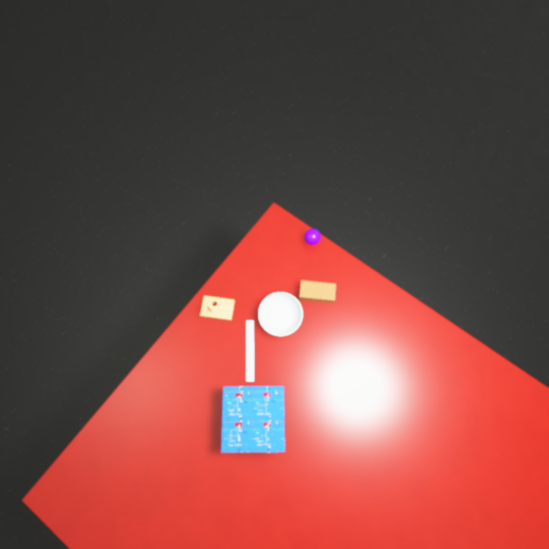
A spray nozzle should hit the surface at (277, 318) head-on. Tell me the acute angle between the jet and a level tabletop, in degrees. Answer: 90
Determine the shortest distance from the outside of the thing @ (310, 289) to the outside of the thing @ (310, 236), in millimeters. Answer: 105
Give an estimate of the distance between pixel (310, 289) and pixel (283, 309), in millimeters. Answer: 84
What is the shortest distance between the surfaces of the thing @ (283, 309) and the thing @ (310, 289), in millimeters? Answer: 10
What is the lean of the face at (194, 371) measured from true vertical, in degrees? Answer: 90
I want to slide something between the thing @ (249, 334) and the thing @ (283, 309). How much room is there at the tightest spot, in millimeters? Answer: 24
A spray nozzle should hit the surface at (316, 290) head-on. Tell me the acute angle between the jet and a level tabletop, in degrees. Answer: 90
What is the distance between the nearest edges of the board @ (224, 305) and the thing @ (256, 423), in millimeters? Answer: 163
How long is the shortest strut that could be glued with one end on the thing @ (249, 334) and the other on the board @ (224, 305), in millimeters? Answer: 38
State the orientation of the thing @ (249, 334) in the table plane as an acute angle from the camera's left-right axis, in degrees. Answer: 89
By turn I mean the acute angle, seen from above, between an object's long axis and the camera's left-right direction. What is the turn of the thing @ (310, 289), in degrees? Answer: 6
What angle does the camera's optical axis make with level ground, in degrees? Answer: 72
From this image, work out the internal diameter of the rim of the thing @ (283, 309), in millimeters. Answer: 103
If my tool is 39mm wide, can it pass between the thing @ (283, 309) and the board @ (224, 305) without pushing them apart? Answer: Yep.
